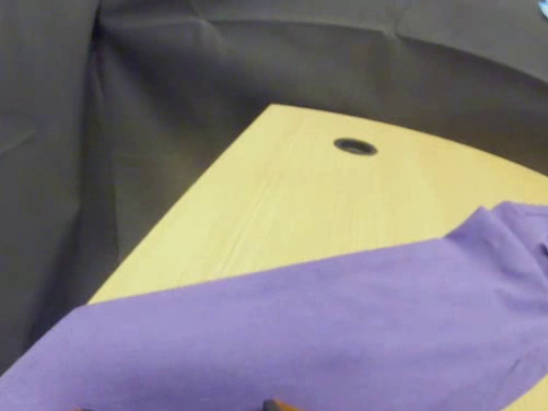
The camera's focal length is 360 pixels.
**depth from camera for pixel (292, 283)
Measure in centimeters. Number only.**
21.0

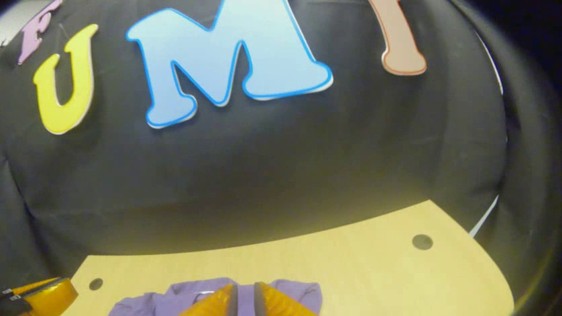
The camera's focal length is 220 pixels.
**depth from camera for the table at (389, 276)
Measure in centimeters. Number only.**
33.3

